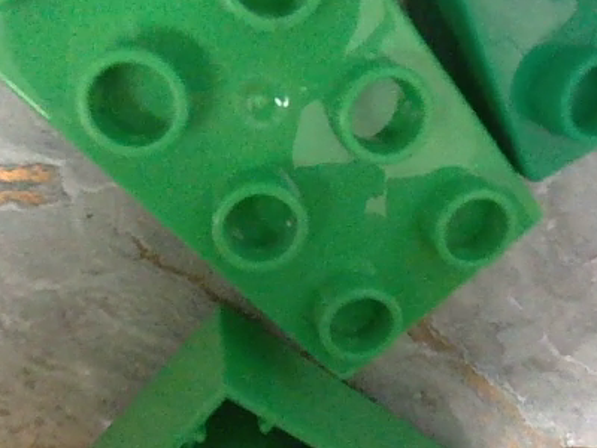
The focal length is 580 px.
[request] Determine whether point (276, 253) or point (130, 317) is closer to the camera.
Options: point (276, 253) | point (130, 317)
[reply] point (276, 253)
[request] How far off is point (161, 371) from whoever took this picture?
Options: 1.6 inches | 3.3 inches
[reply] 3.3 inches
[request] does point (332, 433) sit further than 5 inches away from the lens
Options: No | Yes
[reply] No
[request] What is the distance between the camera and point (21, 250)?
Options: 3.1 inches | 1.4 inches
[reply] 3.1 inches
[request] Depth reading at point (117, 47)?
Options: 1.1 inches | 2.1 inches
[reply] 2.1 inches
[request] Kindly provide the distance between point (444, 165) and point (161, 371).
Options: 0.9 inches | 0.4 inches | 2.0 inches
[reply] 2.0 inches
